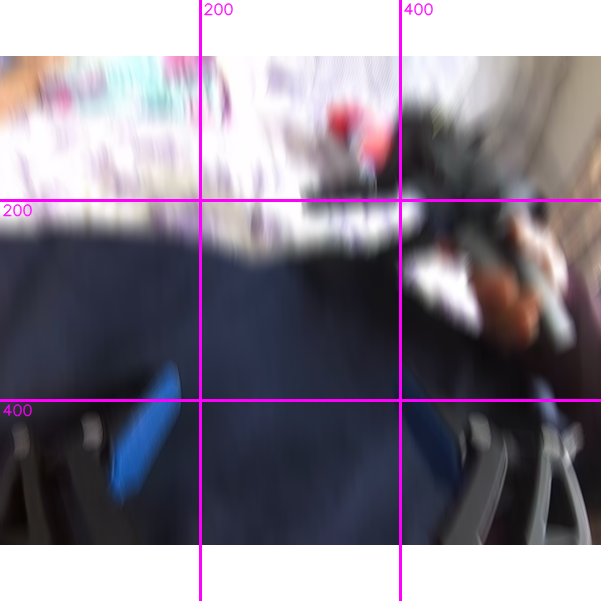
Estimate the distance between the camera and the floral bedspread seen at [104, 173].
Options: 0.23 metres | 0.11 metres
0.23 metres
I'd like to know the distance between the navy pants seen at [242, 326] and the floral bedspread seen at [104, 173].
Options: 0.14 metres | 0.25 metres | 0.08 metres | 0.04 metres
0.25 metres
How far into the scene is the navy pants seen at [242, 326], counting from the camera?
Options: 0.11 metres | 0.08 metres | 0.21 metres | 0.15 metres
0.15 metres
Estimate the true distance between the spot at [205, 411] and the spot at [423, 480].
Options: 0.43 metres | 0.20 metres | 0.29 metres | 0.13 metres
0.13 metres
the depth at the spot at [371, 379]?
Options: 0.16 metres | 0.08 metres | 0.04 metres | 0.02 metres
0.16 metres
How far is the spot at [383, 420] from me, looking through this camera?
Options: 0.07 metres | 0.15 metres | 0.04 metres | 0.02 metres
0.15 metres
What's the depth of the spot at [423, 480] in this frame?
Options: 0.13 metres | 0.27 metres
0.13 metres
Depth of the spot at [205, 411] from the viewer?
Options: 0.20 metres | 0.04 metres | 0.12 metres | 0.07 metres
0.12 metres
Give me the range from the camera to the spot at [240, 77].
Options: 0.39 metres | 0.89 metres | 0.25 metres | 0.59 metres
0.39 metres
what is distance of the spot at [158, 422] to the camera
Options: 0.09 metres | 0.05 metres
0.09 metres
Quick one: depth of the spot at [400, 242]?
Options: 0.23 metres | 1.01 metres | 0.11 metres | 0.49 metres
0.23 metres
